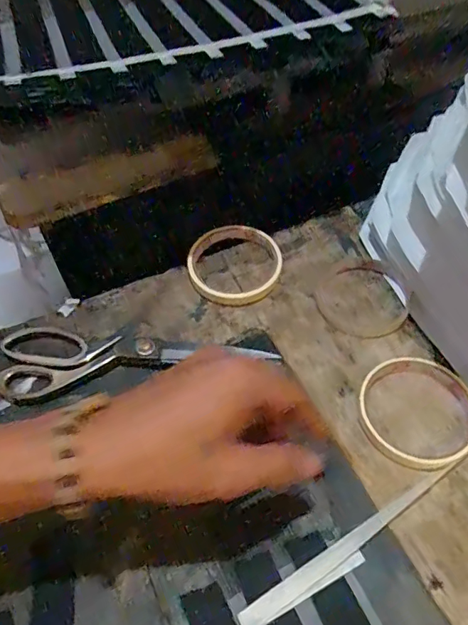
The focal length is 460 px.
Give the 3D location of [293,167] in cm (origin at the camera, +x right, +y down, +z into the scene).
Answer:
(6.5, -15.7, 50.4)

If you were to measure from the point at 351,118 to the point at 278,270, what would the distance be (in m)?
0.17

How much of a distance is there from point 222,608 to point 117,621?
0.207ft

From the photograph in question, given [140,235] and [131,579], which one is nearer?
[131,579]

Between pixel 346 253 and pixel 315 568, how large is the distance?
27.8 cm

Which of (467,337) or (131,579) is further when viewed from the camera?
(467,337)

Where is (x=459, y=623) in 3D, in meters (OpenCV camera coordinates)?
(0.134, 0.184, 0.275)

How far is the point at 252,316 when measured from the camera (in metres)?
0.42

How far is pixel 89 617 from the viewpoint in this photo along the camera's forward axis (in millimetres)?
277

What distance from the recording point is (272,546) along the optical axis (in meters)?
0.30

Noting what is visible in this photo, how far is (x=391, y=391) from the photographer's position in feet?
1.20

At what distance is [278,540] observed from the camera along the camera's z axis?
1.003 ft

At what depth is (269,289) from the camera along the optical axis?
43.3cm

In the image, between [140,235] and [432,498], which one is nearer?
[432,498]

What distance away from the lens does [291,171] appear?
50.6 cm

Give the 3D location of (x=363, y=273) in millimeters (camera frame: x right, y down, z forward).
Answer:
(124, -37, 441)

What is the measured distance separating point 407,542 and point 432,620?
43 mm

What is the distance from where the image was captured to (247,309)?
42.5cm

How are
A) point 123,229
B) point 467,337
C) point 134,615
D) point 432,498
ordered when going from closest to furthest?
point 134,615 → point 432,498 → point 467,337 → point 123,229

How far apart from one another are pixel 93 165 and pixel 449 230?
334mm

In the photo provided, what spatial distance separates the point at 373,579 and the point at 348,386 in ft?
0.45

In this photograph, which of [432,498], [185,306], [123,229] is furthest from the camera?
[123,229]

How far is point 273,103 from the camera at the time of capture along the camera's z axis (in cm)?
43.8
